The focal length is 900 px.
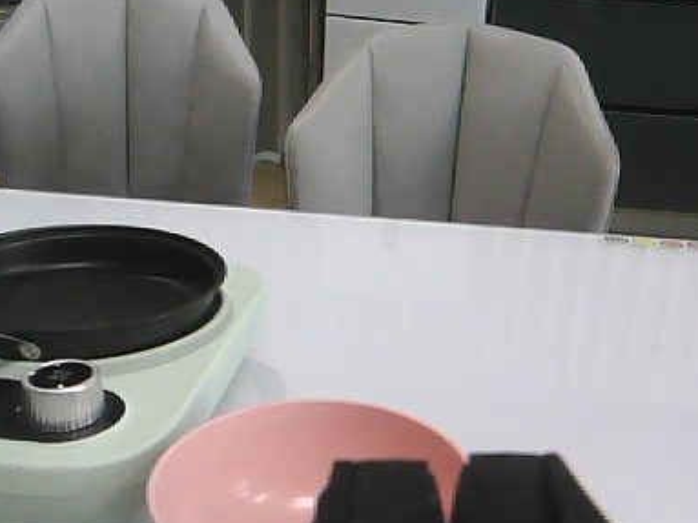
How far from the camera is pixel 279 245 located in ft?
2.707

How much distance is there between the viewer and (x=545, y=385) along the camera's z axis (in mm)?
587

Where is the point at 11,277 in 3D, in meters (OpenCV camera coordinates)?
(-0.201, 0.010, 0.561)

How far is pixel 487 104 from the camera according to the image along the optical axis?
1328 mm

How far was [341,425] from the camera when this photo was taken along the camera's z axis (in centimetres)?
42.7

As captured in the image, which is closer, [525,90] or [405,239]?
[405,239]

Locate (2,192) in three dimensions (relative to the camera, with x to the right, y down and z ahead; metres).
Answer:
(-0.344, -0.069, 0.939)

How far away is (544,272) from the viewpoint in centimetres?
79.0

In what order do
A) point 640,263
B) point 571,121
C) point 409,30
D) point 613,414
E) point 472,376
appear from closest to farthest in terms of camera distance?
point 613,414
point 472,376
point 640,263
point 571,121
point 409,30

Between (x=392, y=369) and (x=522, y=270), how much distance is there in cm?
23.8

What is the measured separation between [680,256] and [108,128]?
4.070 ft

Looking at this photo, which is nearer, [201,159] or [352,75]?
[352,75]

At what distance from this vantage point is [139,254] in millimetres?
586

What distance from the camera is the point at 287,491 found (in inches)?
16.57

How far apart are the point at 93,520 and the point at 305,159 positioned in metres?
0.928

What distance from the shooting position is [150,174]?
1812 mm

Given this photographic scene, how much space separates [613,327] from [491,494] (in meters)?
0.611

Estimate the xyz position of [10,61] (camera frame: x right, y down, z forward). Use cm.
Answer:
(-59.4, -35.3, 166.2)

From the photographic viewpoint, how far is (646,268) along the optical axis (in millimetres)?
813

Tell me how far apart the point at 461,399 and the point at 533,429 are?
0.171ft

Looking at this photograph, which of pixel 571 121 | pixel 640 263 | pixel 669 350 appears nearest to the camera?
pixel 669 350

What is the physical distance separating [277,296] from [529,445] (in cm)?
26.7
